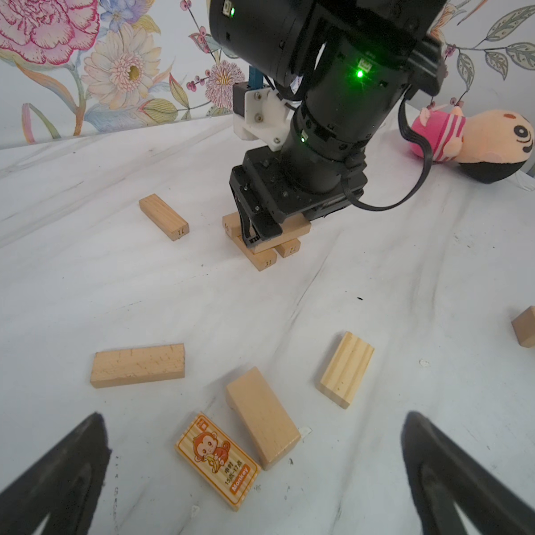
1. Measured horizontally, which is nearer the right border of the photo: the tower or the ridged block at (346,368)?
The ridged block.
2. To grab the tower from the side while staying clear of the ridged block at (346,368), approach from its right or left side, camera's view?
Left.
3. If a background remover erased everything farther away than the nearer of the monkey-print block at (216,460) and the tower, would the monkey-print block at (216,460) be erased?
No.
4. Reading the picture downward from its upper edge, which comes last, the tower or the ridged block at (346,368)?
The ridged block.
